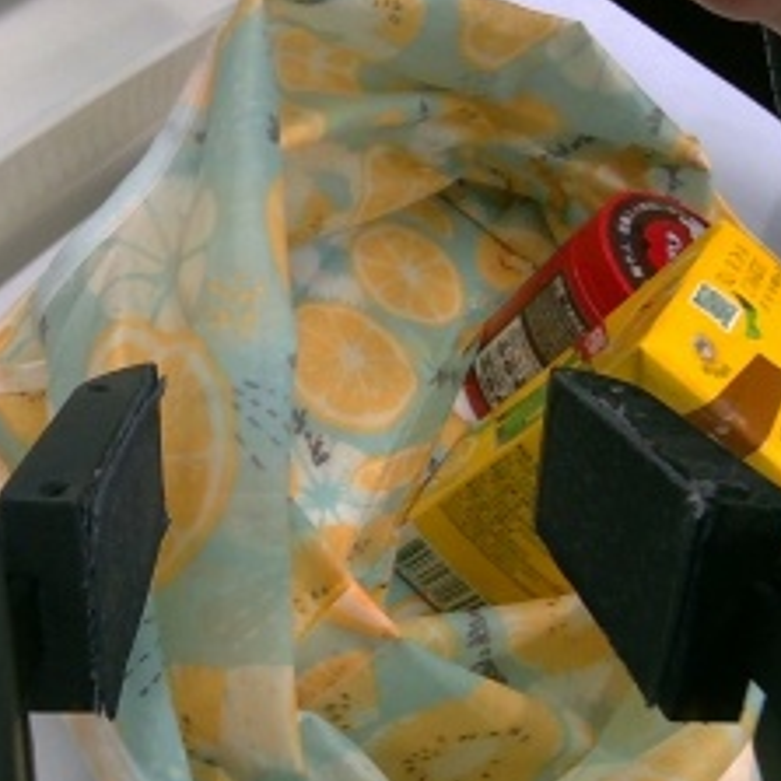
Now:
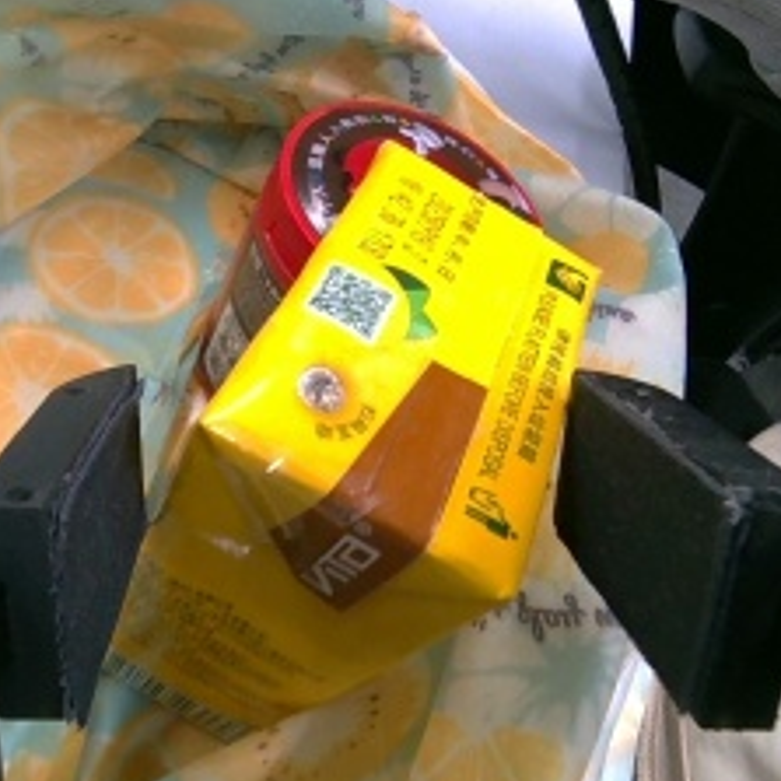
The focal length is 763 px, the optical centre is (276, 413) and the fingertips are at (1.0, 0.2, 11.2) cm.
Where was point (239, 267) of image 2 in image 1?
[537, 294]
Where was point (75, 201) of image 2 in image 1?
[383, 225]
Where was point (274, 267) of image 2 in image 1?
[578, 296]
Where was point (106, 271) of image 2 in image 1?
[402, 281]
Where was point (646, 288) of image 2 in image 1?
out of view
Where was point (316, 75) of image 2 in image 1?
[601, 168]
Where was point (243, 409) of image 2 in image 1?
[660, 344]
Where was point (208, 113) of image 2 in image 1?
[495, 180]
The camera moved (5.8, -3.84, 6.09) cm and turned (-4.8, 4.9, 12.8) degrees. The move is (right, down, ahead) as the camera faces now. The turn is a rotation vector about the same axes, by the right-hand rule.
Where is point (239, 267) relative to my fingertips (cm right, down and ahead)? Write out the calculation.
In image 1: (537, 294)
Lens distortion: small
With the camera's turn undone = (537, 294) rotated by (4.8, -4.9, -12.8) degrees = (431, 184)
Parallax in x = 431 - 239 = 192 px
Pixels from centre = 431 - 276 = 155 px
Depth = (focal length * move right - pixels from centre * move ahead) / parallax = (763 * 5.8 - 155 * 6.09) / 192 = (4425.4 - 943.95) / 192 = 3481.45 / 192 = 18.1 cm
Right of the camera = (x - centre x) * depth / focal length = (239 - 276) * 18.1 / 763 = -0.9 cm
Down from the camera = (y - centre y) * depth / focal length = (267 - 413) * 18.1 / 763 = -3.5 cm
Offset = (right, down, depth) - fingertips = (-0.9, -3.5, 18.1) - (1.0, 0.2, 11.2) = (-1.9, -3.7, 6.9) cm
Would closing now pinch that exact spot? no
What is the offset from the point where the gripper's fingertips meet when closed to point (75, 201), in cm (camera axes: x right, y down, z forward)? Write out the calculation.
In image 1: (383, 225)
Lens distortion: small
With the camera's turn undone = (383, 225) rotated by (4.8, -4.9, -12.8) degrees = (267, 145)
Parallax in x = 267 - 75 = 192 px
Pixels from centre = 267 - 276 = -9 px
Depth = (focal length * move right - pixels from centre * move ahead) / parallax = (763 * 5.8 - (-9) * 6.09) / 192 = (4425.4 - (-54.81)) / 192 = 4480.21 / 192 = 23.3 cm
Right of the camera = (x - centre x) * depth / focal length = (75 - 276) * 23.3 / 763 = -6.1 cm
Down from the camera = (y - centre y) * depth / focal length = (201 - 413) * 23.3 / 763 = -6.5 cm
Offset = (right, down, depth) - fingertips = (-6.1, -6.5, 23.3) - (1.0, 0.2, 11.2) = (-7.1, -6.7, 12.1) cm
Would closing now pinch that exact spot? no
